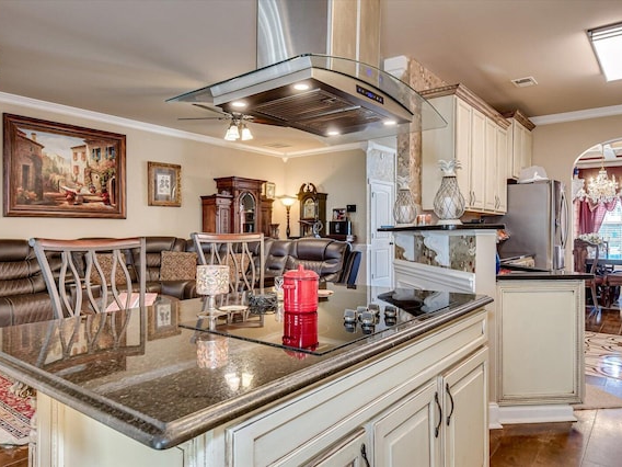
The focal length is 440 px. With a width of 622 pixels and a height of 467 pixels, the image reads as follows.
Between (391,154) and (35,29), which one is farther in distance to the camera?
(391,154)

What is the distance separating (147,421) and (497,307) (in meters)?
2.37

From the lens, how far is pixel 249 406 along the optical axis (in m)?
0.71

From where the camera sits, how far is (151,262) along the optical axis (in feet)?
18.7

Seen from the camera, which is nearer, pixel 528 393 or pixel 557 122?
pixel 528 393

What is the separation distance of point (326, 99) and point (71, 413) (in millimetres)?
1322

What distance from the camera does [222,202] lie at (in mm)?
6732

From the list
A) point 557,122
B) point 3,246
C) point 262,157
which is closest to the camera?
point 3,246

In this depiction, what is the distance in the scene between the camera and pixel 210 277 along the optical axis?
1.56 metres

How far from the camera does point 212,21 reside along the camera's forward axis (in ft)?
10.4

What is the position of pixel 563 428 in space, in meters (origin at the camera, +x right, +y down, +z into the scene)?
(1.49, 1.15, 2.56)

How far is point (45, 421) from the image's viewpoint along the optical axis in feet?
3.57

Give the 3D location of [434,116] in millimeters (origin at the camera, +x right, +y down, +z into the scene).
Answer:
(643, -609, 2272)

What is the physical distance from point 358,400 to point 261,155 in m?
7.24

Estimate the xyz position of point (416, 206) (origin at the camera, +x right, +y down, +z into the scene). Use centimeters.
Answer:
(85, -22, 352)

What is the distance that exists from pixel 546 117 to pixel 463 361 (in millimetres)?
5075

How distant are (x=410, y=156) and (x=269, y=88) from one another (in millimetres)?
2288

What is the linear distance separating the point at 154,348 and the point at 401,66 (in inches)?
132

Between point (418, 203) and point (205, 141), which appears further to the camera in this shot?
point (205, 141)

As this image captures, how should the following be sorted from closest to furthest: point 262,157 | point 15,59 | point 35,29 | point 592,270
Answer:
point 35,29
point 15,59
point 592,270
point 262,157

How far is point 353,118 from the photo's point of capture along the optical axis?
201 centimetres

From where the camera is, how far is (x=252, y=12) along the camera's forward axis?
10.0 ft

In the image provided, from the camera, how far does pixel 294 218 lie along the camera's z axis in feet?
27.1
